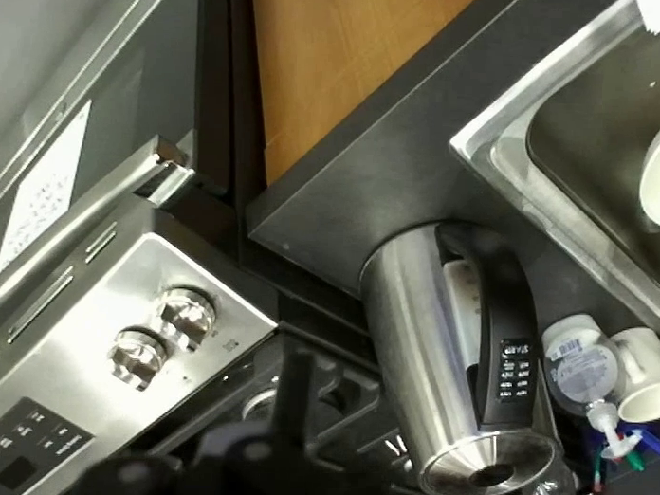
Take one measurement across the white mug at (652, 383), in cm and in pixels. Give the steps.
Actual size: about 10.8 cm
Edges: (647, 328), (656, 420)
Size in the image = sqrt((656 - 647)^2 + (420 - 328)^2) = 92 px
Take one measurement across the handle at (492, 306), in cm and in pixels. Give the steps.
Actual size: about 16.8 cm
Edges: (475, 225), (519, 424)
Size in the image = sqrt((519 - 475)^2 + (424 - 225)^2) = 204 px
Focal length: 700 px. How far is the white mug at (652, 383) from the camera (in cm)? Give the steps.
Distance = focal length * actual size / size in the image = 700 * 10.8 / 92 = 82.2 cm
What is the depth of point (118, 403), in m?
0.68
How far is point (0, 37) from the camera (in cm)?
125.0
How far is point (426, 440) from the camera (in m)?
0.55
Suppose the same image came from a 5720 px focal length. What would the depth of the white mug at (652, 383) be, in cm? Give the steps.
Distance = focal length * actual size / size in the image = 5720 * 10.8 / 92 = 671.5 cm
